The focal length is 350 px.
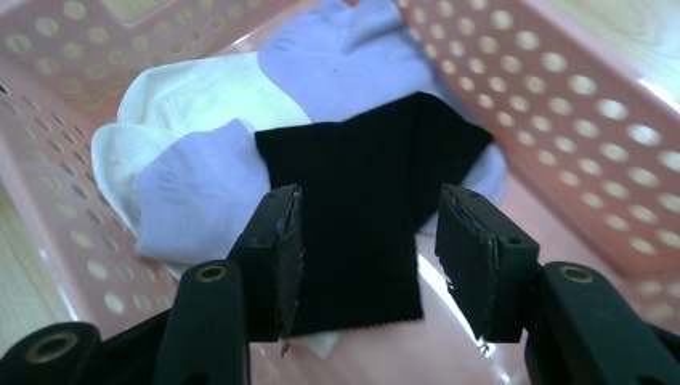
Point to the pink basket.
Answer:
[562,137]

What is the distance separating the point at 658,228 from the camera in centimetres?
15.5

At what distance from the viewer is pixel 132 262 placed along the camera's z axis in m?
0.156

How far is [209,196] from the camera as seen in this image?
0.187 m

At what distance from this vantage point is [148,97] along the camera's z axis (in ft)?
0.722

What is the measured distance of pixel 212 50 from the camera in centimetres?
23.7

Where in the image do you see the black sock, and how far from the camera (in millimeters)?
(369, 175), 184 millimeters

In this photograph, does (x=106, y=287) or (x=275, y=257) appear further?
(x=106, y=287)

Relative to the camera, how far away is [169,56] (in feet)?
0.723

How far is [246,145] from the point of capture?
0.670 ft

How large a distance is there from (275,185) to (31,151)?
105 millimetres

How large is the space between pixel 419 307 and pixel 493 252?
0.359 ft

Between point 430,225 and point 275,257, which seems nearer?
point 275,257

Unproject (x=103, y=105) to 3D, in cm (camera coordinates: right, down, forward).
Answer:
(-14.7, -5.4, 21.5)

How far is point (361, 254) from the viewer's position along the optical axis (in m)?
0.176

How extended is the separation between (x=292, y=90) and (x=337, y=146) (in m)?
0.061

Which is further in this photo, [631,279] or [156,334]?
[631,279]

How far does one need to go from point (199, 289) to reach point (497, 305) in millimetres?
60

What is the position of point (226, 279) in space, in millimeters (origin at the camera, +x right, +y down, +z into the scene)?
(-22, 17, 67)
